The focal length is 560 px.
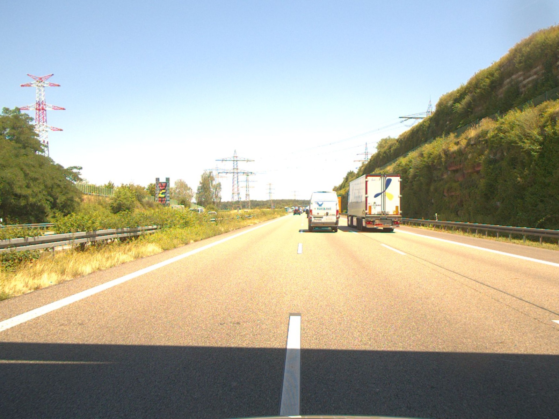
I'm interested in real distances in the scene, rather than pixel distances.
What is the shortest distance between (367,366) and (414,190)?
6697cm

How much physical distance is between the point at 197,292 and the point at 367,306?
3.27 m

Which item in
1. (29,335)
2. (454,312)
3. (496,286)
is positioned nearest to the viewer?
(29,335)

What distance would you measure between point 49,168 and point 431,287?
57.8 meters

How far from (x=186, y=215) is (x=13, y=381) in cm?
2518

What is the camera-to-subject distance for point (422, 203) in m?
66.3

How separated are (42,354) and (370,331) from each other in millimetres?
3752

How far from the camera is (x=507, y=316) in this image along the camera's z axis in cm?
805

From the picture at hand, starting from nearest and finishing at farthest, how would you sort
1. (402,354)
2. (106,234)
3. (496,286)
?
1. (402,354)
2. (496,286)
3. (106,234)

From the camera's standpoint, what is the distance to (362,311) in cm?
852

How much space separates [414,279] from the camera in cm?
1227

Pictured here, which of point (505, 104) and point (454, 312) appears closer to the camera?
point (454, 312)

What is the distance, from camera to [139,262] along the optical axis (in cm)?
1615

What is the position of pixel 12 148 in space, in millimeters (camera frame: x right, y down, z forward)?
(-26261, -5709, 56847)

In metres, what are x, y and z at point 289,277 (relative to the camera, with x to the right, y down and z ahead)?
(0.22, 1.45, 12.58)

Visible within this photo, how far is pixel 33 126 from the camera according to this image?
62.1 meters

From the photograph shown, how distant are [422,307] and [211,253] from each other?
1137 cm

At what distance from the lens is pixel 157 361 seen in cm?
575

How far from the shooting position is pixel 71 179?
222ft

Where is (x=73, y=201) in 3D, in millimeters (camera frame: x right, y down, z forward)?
(-24229, -837, 67623)

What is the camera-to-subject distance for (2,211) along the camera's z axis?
53653 millimetres

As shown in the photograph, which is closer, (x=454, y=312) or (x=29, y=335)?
(x=29, y=335)

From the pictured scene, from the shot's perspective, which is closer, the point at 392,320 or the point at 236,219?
the point at 392,320
